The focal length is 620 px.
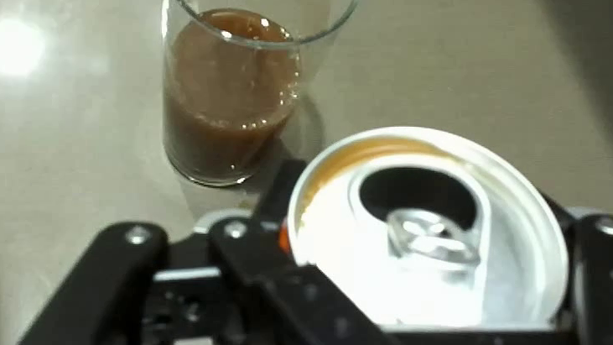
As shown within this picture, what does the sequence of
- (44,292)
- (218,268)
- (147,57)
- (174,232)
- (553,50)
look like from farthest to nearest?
(553,50) > (147,57) > (174,232) > (44,292) > (218,268)

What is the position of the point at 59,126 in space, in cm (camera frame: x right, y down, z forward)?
(-13.7, -2.6, 33.5)

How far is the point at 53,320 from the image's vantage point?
94 millimetres

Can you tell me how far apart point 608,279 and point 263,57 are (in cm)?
13.9

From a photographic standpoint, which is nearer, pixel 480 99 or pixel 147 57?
pixel 147 57

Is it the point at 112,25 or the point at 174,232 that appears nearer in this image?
the point at 174,232

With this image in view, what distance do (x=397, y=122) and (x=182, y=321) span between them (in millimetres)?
286

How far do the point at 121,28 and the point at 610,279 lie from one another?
328mm

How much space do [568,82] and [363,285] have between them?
0.35 meters

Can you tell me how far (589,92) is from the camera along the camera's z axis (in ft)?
1.43

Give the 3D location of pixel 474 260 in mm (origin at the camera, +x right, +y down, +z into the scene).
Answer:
(38, 20, 142)

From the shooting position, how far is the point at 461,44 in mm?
424

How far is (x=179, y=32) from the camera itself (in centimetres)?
21.9

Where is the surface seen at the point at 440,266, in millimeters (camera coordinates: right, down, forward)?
(30, 21, 143)

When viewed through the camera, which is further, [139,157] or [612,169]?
[612,169]

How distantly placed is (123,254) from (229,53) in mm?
115

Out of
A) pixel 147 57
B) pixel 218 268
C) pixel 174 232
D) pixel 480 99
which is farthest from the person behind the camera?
pixel 480 99

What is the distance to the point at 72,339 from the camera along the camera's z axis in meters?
0.09

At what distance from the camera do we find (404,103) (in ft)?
1.30

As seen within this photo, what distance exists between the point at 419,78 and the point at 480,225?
271 millimetres

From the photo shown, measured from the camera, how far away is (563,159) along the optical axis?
40.9cm

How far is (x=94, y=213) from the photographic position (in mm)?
324

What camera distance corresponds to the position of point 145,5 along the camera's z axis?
1.233ft
